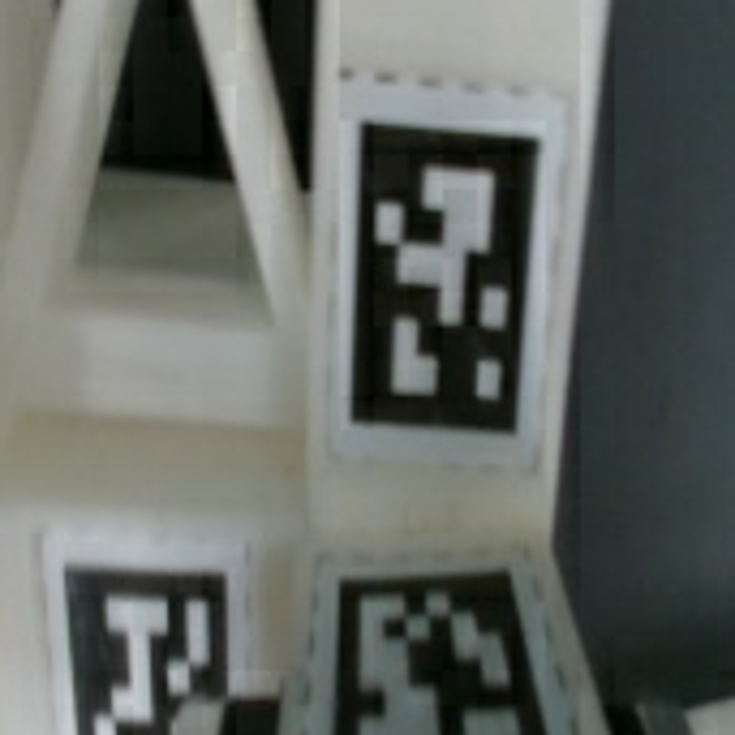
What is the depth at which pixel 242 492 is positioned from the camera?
9.7 centimetres

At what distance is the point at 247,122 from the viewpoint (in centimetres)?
9.7

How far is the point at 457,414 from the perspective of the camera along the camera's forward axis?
9.0 cm

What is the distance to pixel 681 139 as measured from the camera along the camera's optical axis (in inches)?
6.85

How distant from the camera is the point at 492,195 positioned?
0.278ft

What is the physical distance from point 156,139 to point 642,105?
123 millimetres

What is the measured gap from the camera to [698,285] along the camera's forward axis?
7.16 inches

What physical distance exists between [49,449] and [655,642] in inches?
6.84

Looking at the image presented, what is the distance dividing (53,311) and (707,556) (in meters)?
0.179

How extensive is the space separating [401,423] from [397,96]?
2.4cm

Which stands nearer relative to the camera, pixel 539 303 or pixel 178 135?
pixel 539 303

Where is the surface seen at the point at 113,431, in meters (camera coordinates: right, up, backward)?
(-0.038, -0.005, -0.102)

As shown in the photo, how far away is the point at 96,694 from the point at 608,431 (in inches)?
5.56

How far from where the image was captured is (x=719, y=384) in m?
0.187

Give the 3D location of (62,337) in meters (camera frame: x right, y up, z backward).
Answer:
(-0.045, 0.002, -0.102)

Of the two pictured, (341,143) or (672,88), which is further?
(672,88)

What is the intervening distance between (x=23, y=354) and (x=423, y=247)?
0.061m

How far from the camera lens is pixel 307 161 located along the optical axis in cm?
17.4

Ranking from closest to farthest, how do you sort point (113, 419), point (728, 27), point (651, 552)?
point (113, 419) → point (728, 27) → point (651, 552)

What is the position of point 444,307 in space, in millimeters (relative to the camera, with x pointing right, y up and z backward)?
(10, 4, -87)

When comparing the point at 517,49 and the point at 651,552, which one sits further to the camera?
the point at 651,552

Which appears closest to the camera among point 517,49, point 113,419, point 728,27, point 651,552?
point 517,49

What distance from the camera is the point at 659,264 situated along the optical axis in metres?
0.180
